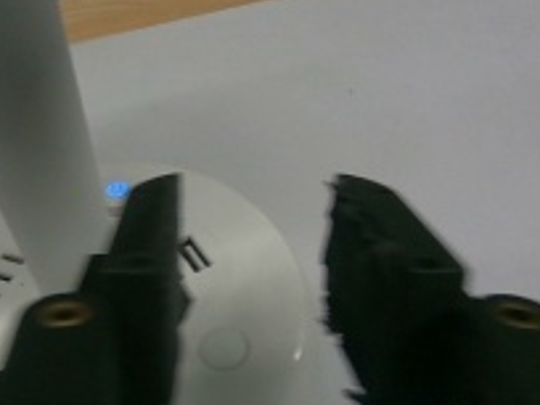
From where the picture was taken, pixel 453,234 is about 8.3 in away.
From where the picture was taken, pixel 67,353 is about 2.5 in away.
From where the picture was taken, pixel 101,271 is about 3.0 in away.
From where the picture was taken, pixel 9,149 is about 3.8 in away.
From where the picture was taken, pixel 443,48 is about 11.7 in away.
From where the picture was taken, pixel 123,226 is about 3.7 in away.
